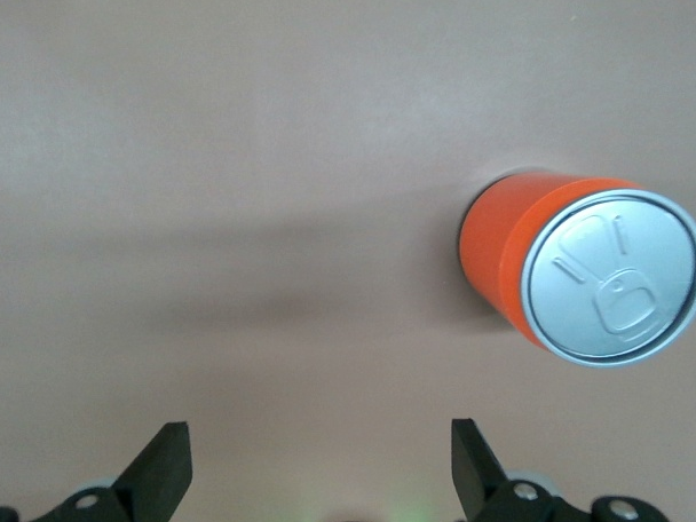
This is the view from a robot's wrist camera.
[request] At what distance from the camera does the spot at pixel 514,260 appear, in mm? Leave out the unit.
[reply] 402
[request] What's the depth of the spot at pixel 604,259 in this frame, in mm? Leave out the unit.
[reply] 383
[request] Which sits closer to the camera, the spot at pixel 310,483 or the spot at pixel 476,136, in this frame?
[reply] spot at pixel 476,136
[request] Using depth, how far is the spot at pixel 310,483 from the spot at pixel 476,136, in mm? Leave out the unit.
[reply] 557
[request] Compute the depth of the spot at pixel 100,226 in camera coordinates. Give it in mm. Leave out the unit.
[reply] 591
